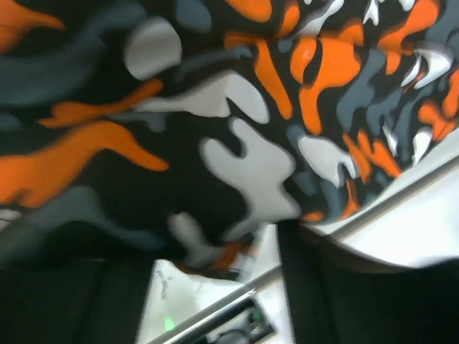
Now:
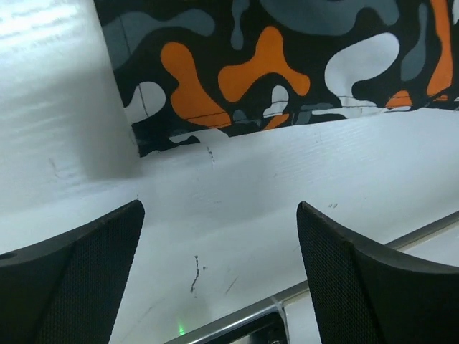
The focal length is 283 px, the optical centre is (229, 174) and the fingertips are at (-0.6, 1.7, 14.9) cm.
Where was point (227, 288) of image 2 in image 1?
[196, 290]
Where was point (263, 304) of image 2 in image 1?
[237, 294]
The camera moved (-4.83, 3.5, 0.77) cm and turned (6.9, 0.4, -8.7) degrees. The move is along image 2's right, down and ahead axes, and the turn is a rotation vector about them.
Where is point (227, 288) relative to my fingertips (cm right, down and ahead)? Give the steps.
Match in image 1: (196, 290)
Lens distortion: small
Without the rotation = (196, 290) rotated by (-6.9, -0.4, 8.7) degrees = (171, 325)
Parallax in x = 171 − 227 = -56 px
Pixels from centre = 171 − 229 = -58 px
Depth = (focal length × move right − pixels from centre × move ahead) / parallax = (283 × (-4.83) − (-58) × 0.77) / (-56) = (-1366.89 − (-44.66)) / (-56) = -1322.23 / (-56) = 23.6 cm
Right of the camera = (x − centre x) × depth / focal length = (227 − 229) × 23.6 / 283 = -0.2 cm
Down from the camera = (y − centre y) × depth / focal length = (288 − 174) × 23.6 / 283 = 9.5 cm
From the fingertips = (right, down, depth) − fingertips = (-0.2, 9.5, 23.6) − (-0.6, 1.7, 14.9) = (0.4, 7.8, 8.7) cm
Between the fingers? no
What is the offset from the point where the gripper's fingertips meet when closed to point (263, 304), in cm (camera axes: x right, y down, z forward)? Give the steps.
Match in image 1: (237, 294)
Lens distortion: small
Without the rotation = (237, 294) rotated by (-6.9, -0.4, 8.7) degrees = (213, 336)
Parallax in x = 213 − 263 = -50 px
Pixels from centre = 213 − 229 = -16 px
Depth = (focal length × move right − pixels from centre × move ahead) / parallax = (283 × (-4.83) − (-16) × 0.77) / (-50) = (-1366.89 − (-12.32)) / (-50) = -1354.57 / (-50) = 27.1 cm
Right of the camera = (x − centre x) × depth / focal length = (263 − 229) × 27.1 / 283 = 3.3 cm
Down from the camera = (y − centre y) × depth / focal length = (304 − 174) × 27.1 / 283 = 12.4 cm
From the fingertips = (right, down, depth) − fingertips = (3.3, 12.4, 27.1) − (-0.6, 1.7, 14.9) = (3.9, 10.7, 12.2) cm
Between the fingers? no
